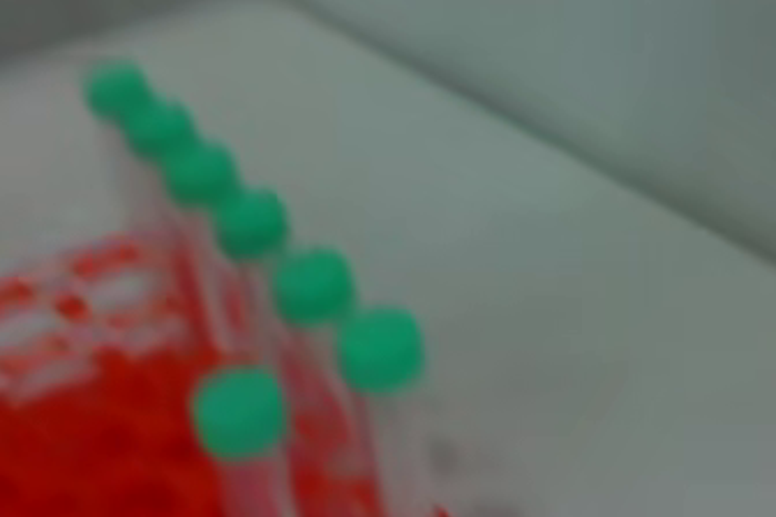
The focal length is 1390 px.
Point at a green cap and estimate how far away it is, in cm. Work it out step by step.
Position in the image: (241, 414)
Edge pixels: (192, 418), (286, 409)
Span in the image = √((286 - 192)² + (418 - 409)²) = 94 px
Real span ≈ 2.1 cm
Depth = focal length × real span / span in the image = 1390 × 2.1 / 94 = 31.1 cm
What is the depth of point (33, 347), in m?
0.447
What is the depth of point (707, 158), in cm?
58.5
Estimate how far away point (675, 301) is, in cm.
54.4
